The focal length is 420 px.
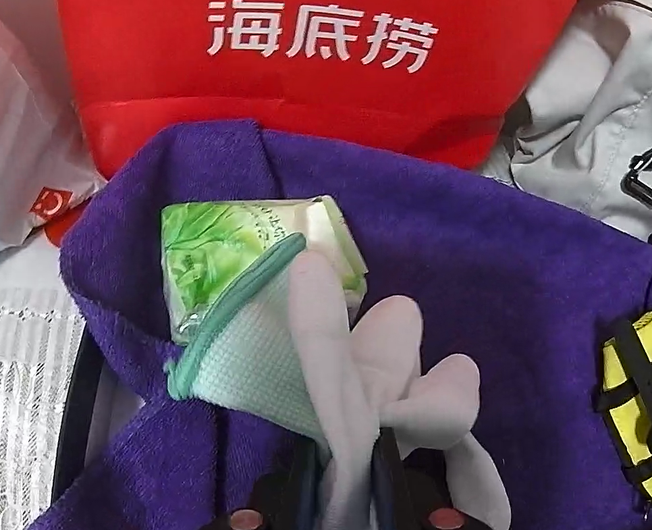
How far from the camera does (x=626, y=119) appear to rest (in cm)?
19.2

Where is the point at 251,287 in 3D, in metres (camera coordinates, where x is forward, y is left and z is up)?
(0.125, 0.023, -0.007)

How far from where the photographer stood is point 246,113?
0.190m

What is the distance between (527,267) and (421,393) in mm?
137

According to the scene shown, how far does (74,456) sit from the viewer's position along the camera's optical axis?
0.352ft

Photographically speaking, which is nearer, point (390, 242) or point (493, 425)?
point (493, 425)

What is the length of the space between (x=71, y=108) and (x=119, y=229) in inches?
4.11

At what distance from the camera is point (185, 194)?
182 mm

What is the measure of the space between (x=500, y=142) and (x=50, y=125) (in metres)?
0.293

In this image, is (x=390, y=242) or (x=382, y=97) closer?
(x=382, y=97)

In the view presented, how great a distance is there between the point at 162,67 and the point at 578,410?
26.3 cm

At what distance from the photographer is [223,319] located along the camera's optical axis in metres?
0.119

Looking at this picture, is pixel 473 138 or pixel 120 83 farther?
pixel 473 138

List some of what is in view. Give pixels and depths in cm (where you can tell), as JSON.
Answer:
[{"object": "pale grey glove", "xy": [370, 379]}, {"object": "purple towel", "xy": [519, 285], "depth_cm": 21.5}, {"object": "green tissue pack", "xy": [229, 251], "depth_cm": 15.0}, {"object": "red paper bag", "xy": [337, 1], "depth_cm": 14.6}]

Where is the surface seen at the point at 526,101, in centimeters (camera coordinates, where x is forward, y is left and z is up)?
(21.5, -11.7, 10.3)

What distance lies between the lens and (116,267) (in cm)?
13.9

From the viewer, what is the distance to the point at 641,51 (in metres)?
0.157

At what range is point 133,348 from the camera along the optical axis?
0.129 metres
